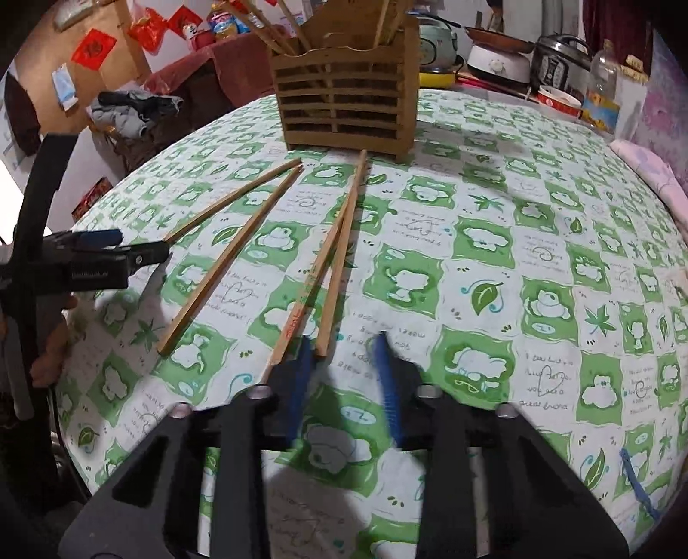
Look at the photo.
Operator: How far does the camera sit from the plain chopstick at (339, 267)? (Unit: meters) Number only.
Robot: 0.157
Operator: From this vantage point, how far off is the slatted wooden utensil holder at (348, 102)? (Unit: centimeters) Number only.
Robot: 21.7
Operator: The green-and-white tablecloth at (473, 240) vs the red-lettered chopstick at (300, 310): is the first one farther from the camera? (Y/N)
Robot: Y
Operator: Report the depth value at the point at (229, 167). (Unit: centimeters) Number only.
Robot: 27.3
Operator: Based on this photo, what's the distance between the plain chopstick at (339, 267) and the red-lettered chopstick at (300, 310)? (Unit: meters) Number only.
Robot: 0.036
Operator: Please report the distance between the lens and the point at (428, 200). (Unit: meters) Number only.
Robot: 0.196
